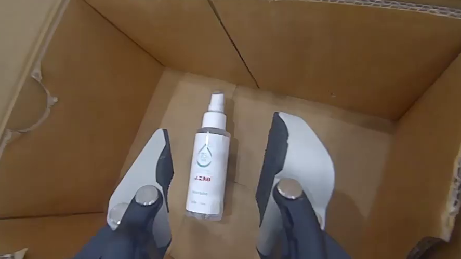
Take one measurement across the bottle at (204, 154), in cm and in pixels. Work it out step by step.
True size: about 3.6 cm
Edge pixels: (192, 153), (227, 158)
Apparent size = sqrt((227 - 192)^2 + (158 - 153)^2) = 35 px
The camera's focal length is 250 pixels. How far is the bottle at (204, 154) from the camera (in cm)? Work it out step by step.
Depth = focal length * true size / apparent size = 250 * 3.6 / 35 = 25.7 cm
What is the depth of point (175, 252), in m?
0.28
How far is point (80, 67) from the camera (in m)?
0.25
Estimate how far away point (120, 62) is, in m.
0.29
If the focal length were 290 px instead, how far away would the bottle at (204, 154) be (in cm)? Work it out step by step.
Depth = focal length * true size / apparent size = 290 * 3.6 / 35 = 29.8 cm
